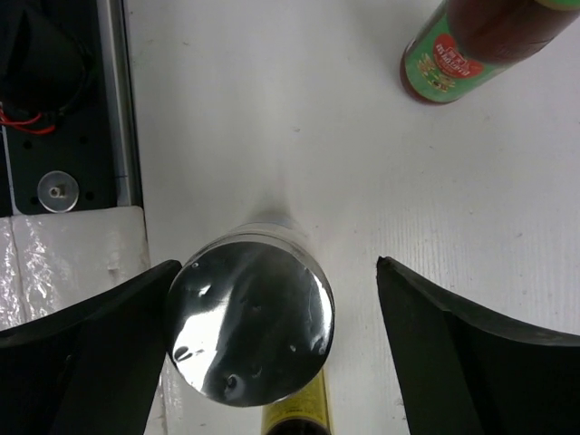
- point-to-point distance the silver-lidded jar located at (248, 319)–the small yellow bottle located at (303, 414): 8.6 cm
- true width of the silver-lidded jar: 5.5 cm
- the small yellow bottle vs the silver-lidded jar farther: the small yellow bottle
